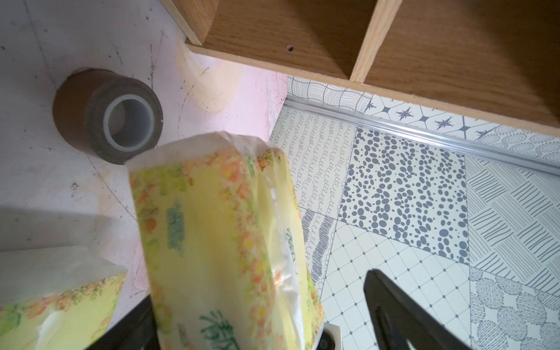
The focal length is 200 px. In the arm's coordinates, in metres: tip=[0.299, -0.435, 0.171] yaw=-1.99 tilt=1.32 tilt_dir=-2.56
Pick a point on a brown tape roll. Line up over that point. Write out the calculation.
Brown tape roll: at (106, 115)
Spot straight below the gripper: (33, 194)
Offset right in the picture ≈ 0.049 m
Offset up in the picture ≈ 0.022 m
Picture right, in the arm's axes = (cos(yaw), sin(yaw)) = (cos(-1.99), sin(-1.99)) = (-0.407, -0.913)
Picture up, in the arm's axes = (-sin(yaw), cos(yaw)) = (0.913, -0.407)
Move = offset right × picture right + offset up × picture up = 0.049 × (-0.407, -0.913) + 0.022 × (0.913, -0.407) = (0.000, -0.054) m
New position = tip + move = (0.299, -0.435) + (0.000, -0.054) = (0.299, -0.489) m
Distance to move = √(0.000² + (-0.054)²) = 0.054 m
Lined up before moving (within 0.02 m)? 0.054 ≥ 0.02, so no
